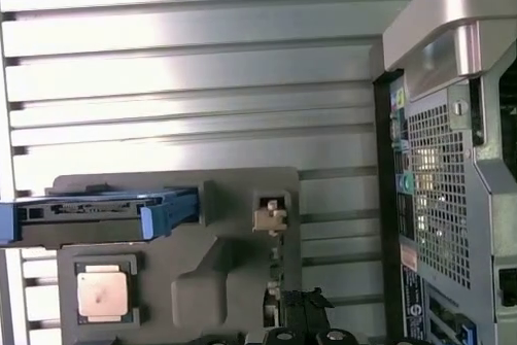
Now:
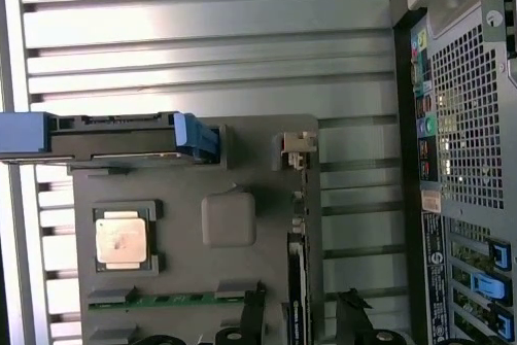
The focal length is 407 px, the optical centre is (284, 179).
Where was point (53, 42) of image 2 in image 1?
[37, 95]
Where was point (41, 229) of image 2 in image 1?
[24, 280]
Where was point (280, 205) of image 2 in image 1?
[258, 261]
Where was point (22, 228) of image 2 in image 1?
[5, 279]
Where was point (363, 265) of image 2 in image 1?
[343, 315]
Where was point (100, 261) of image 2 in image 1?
[82, 314]
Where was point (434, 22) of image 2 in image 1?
[410, 84]
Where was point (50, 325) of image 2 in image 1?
out of view
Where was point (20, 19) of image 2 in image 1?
[2, 73]
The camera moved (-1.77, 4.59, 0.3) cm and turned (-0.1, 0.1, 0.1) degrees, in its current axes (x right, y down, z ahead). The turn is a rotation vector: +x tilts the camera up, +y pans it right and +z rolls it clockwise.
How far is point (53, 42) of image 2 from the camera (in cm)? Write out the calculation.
In image 1: (37, 95)
Lens distortion: small
With the camera's turn undone = (37, 95) rotated by (0.1, -0.1, -0.1) degrees = (36, 95)
Parallax in y = 95 - 42 = 53 px
Pixels from centre = 95 - 179 = -84 px
Depth = (focal length × move down - pixels from centre × move ahead) / parallax = (407 × 4.59 - (-84) × 0.3) / 53 = (1868.13 - (-25.2)) / 53 = 1893.33 / 53 = 35.7 cm
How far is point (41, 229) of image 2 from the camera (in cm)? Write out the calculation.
In image 1: (24, 280)
Lens distortion: small
With the camera's turn undone = (24, 280) rotated by (0.1, -0.1, -0.1) degrees = (23, 280)
Parallax in y = 280 - 229 = 51 px
Pixels from centre = 280 - 179 = 101 px
Depth = (focal length × move down - pixels from centre × move ahead) / parallax = (407 × 4.59 - 101 × 0.3) / 51 = (1868.13 - 30.3) / 51 = 1837.83 / 51 = 36.0 cm
